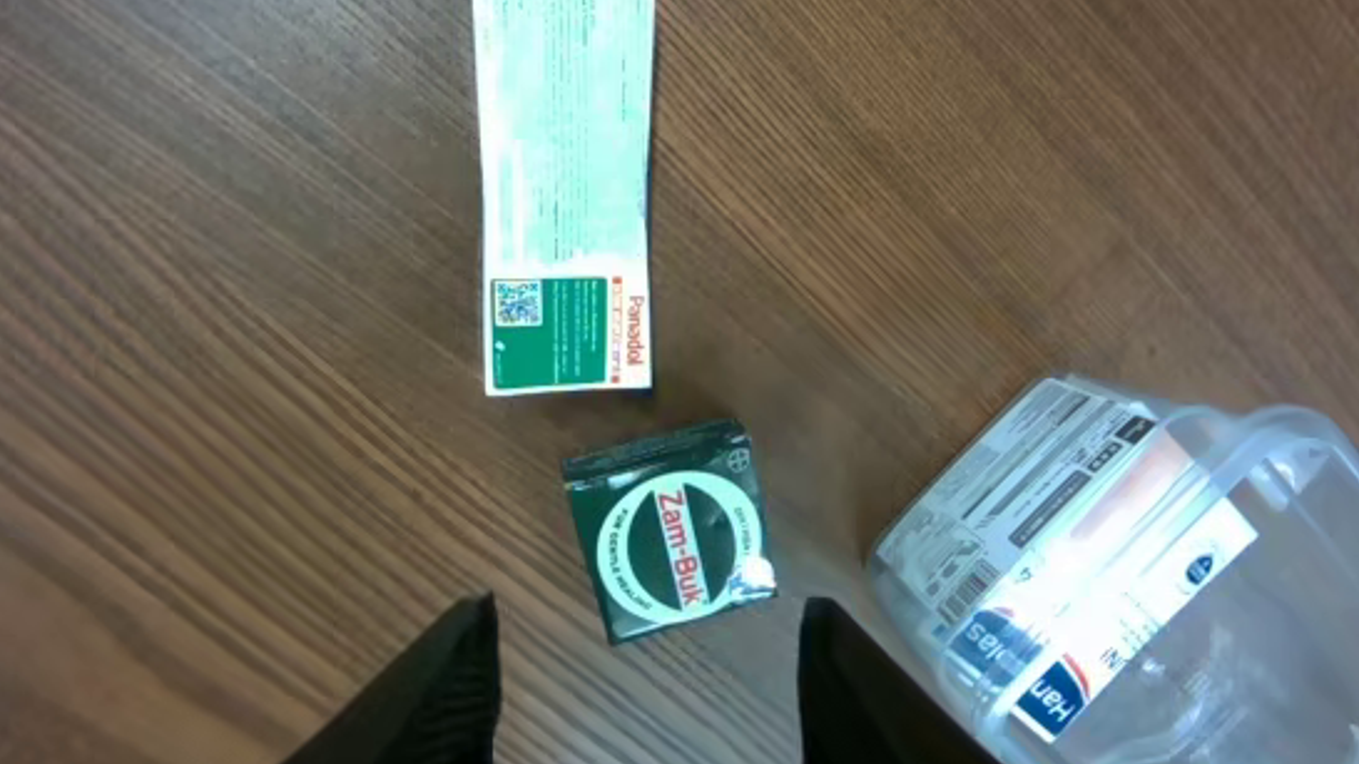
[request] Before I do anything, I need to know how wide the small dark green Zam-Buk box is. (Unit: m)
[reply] The span of the small dark green Zam-Buk box from edge to edge is 0.060 m.
